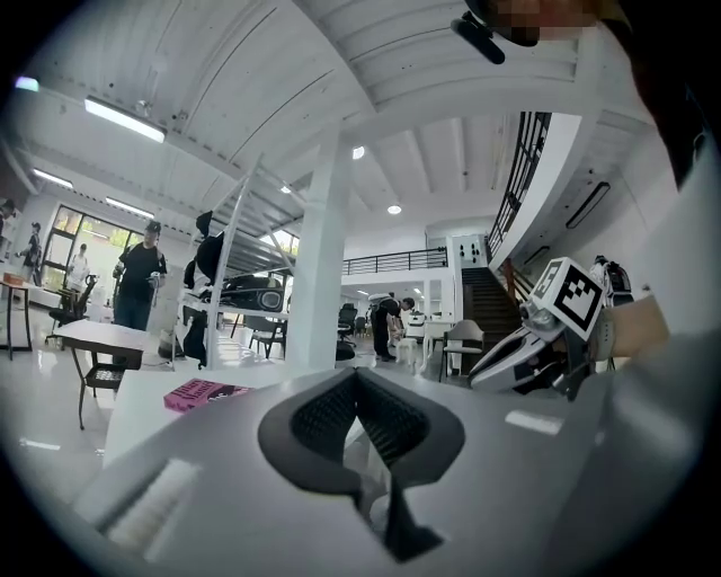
From the camera, how far is the spot at pixel (460, 354)?
(A) 1.1 m (B) 2.1 m (C) 1.5 m
Answer:
B
For this image, determine the depth of the spot at pixel (287, 243).
(A) 9.8 m (B) 2.3 m (C) 6.0 m (D) 3.7 m
Answer:
C
is the spot at pixel (308, 348) more distant from the lens than the spot at pixel (484, 249)
(A) Yes (B) No
Answer:
B
Which of the spot at pixel (427, 308) and the spot at pixel (468, 287) is at the front, depth-wise?
(A) the spot at pixel (427, 308) (B) the spot at pixel (468, 287)
Answer:
B
Measure the straight-line distance from the spot at pixel (427, 308) to the spot at pixel (246, 149).
(A) 10.0 m (B) 7.0 m
Answer:
B
What's the depth to the spot at pixel (246, 149)?
(A) 0.8 m (B) 1.5 m (C) 6.1 m (D) 3.1 m
Answer:
B
Estimate, in the real 3D scene, the distance from the spot at pixel (460, 354) to the spot at pixel (468, 287).
(A) 1.0 m (B) 1.5 m
Answer:
A
